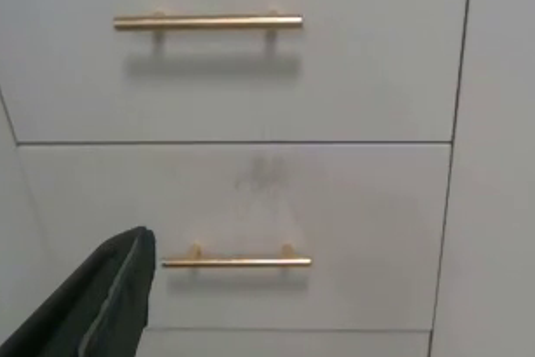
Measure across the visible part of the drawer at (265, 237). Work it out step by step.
Physical size ≈ 41.1 cm
Opposite edges: (47, 237), (440, 237)
Apparent size = 440 − 47 = 393 px
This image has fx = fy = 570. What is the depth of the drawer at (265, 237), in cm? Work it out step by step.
Distance = focal length × physical size ÷ apparent size = 570 × 41.1 ÷ 393 = 59.6 cm
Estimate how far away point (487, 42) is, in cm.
48.7
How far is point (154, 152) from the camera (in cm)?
53.9
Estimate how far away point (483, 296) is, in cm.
64.6
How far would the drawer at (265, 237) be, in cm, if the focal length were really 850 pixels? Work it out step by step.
Distance = focal length × physical size ÷ apparent size = 850 × 41.1 ÷ 393 = 88.9 cm
